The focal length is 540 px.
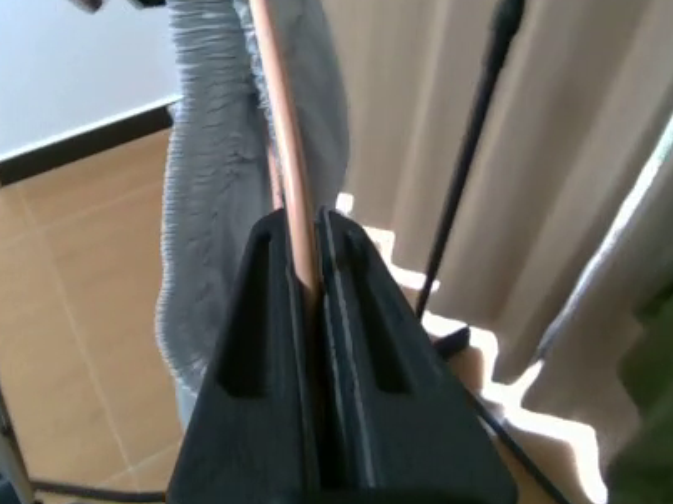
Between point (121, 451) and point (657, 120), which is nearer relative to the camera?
point (657, 120)

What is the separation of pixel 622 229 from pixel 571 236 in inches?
3.48

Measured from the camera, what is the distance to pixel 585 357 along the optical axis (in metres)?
0.98

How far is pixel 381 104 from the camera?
42.74 inches

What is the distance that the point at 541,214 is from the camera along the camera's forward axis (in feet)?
2.95

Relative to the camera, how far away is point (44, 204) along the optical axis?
67.57 inches

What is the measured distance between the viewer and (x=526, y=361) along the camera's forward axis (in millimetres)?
1123

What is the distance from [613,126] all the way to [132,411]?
43.68 inches

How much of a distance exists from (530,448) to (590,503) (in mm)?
127

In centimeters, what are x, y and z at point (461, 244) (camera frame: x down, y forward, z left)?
(-1.5, 110.9, -24.3)

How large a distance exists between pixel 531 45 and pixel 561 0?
76 millimetres

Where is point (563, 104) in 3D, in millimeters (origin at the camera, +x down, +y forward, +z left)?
(-199, 764, -301)

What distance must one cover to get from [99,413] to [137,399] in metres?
0.09

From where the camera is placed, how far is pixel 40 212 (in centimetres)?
169.2

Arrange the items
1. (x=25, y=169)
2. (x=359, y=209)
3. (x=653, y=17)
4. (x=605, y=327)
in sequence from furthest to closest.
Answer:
(x=25, y=169), (x=359, y=209), (x=605, y=327), (x=653, y=17)

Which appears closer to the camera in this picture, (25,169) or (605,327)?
(605,327)

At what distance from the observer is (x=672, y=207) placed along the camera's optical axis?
715 mm

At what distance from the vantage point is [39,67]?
66.47 inches

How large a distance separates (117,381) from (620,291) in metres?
1.08

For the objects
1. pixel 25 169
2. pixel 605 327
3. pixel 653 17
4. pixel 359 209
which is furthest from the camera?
pixel 25 169

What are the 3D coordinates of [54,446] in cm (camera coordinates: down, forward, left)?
(44.9, 116.3, 64.8)

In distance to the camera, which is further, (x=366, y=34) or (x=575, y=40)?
(x=366, y=34)

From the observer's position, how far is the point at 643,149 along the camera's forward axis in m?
0.71
